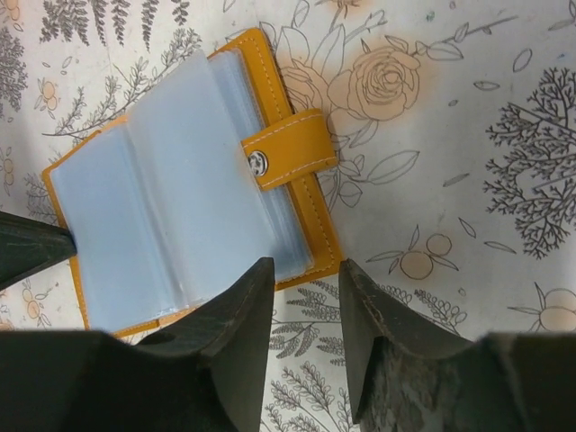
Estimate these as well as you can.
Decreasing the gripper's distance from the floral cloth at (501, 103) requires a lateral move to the right.
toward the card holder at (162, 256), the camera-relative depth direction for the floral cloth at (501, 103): farther
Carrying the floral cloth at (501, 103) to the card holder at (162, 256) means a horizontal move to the left in the frame.
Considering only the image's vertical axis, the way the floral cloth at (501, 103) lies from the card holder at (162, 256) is up.
